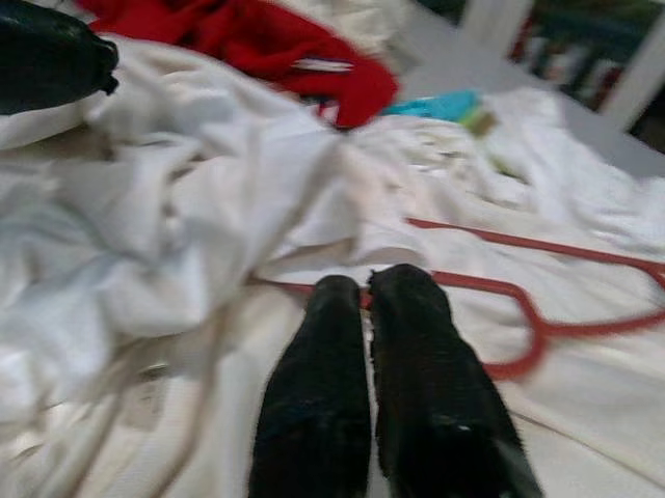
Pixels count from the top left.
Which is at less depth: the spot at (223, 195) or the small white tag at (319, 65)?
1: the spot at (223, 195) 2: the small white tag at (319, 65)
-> 1
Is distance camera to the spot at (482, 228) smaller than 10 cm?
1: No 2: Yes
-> 1
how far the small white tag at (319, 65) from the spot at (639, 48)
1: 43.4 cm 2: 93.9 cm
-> 2
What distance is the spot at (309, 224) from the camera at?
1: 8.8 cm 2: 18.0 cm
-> 2
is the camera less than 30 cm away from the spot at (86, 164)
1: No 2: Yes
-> 2
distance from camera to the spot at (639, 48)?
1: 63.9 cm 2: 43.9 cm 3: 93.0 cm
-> 3
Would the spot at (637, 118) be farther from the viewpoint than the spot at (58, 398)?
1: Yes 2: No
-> 1
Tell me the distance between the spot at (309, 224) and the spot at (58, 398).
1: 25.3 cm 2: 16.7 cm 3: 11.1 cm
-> 3
